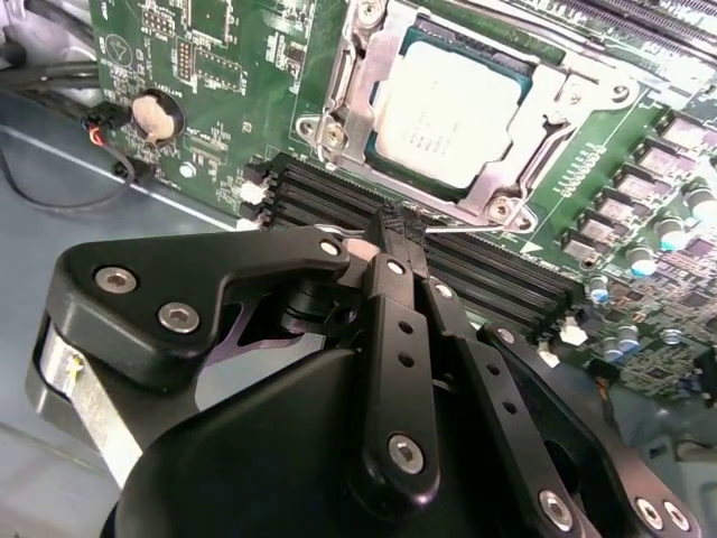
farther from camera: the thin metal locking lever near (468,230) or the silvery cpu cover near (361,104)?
Looks like the thin metal locking lever.
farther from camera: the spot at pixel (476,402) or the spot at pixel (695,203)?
Looks like the spot at pixel (695,203).
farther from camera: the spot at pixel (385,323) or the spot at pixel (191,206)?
Looks like the spot at pixel (191,206).
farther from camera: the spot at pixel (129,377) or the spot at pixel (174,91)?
Looks like the spot at pixel (174,91).
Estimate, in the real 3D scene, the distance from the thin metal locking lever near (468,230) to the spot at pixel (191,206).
~13.5 cm
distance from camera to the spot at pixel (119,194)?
Approximately 20.7 cm.
